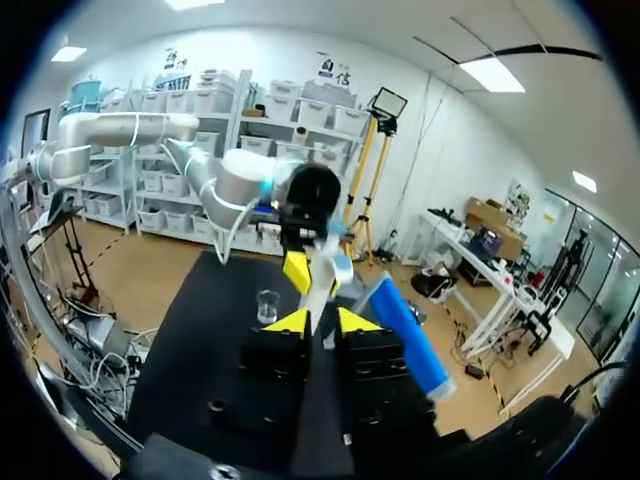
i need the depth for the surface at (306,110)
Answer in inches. 63.2 inches
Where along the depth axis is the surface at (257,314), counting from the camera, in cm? 58.5 centimeters
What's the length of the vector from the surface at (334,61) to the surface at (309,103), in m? 0.860 meters
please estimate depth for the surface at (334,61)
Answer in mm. 1780 millimeters
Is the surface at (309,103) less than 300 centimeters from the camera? Yep
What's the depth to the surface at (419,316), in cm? 183.9 centimeters
